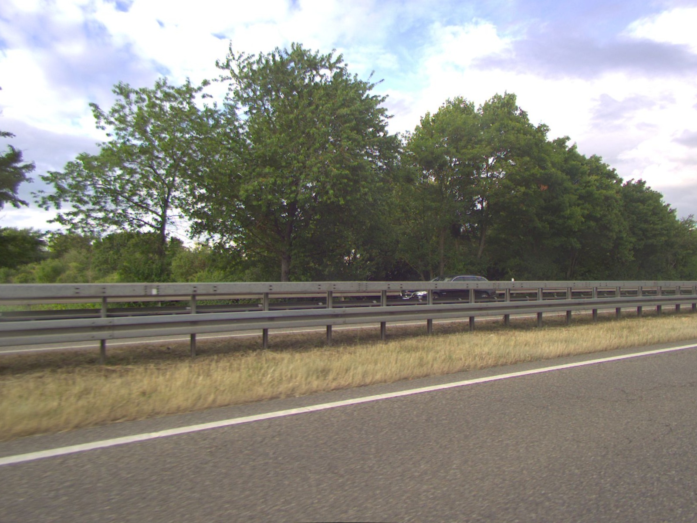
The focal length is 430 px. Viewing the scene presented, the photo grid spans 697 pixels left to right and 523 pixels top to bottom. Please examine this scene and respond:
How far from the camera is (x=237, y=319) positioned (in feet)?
24.1

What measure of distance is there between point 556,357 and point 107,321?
7003mm

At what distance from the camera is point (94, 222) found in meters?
17.9

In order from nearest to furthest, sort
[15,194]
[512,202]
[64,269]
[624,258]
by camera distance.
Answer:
[15,194] → [512,202] → [624,258] → [64,269]

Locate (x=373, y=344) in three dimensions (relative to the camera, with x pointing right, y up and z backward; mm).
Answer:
(464, -1458, -7842)

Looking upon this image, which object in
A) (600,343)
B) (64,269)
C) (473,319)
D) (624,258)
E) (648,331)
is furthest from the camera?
(64,269)

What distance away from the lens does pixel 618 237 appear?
105 feet

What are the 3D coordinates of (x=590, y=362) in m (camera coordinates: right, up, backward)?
(3.70, -1.49, -6.57)

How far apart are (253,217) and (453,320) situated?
11802 mm

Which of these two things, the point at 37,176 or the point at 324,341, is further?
the point at 37,176

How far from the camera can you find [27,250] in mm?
19525

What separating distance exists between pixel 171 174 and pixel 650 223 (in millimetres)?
36118

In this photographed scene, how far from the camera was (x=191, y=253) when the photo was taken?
41105 mm

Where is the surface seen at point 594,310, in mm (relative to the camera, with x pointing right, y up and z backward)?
(8486, -1628, -14782)

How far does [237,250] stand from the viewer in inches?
956

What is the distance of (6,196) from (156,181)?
20.3 ft

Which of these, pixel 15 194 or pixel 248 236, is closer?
pixel 15 194

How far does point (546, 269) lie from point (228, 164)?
24597 mm

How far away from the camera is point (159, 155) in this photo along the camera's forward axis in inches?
695

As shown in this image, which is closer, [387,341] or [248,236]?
[387,341]

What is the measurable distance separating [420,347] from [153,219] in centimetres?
1606

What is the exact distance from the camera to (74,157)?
52.3ft

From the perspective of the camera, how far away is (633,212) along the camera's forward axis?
35.0 metres
